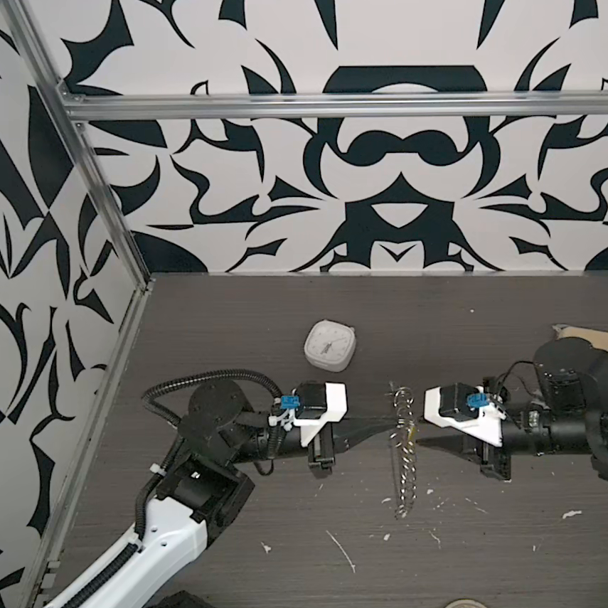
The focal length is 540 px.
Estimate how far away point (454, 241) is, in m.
1.21
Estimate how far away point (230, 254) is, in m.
1.23
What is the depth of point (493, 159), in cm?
105.5
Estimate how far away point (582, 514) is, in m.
0.89
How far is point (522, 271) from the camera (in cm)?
126.5
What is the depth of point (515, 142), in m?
1.03
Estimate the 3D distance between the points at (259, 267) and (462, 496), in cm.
69.4
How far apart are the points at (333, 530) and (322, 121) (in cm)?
71.8
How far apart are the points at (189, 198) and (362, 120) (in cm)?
39.9
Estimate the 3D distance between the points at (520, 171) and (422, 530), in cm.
71.5
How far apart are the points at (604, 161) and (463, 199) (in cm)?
28.0
